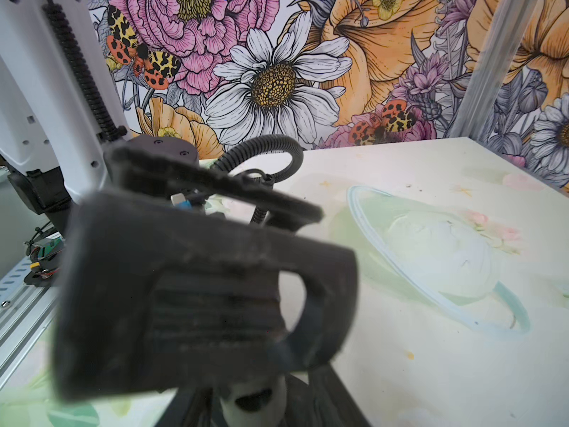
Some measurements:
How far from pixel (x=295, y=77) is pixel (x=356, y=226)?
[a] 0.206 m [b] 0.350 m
b

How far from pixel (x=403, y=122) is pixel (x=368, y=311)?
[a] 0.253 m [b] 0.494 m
b

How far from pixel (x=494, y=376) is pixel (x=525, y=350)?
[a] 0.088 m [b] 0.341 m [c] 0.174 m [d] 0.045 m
d

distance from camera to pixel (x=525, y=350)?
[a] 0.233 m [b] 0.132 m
a

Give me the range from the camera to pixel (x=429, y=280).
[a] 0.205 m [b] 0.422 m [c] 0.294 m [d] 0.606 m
c

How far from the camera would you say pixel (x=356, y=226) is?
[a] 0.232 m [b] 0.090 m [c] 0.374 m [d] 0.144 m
c

